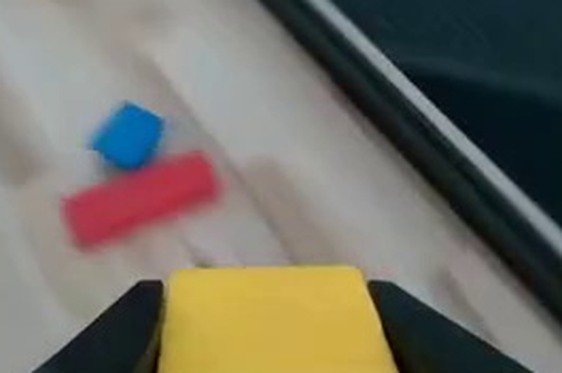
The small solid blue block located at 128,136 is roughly 36 mm across.
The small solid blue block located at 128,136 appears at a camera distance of 415 mm.
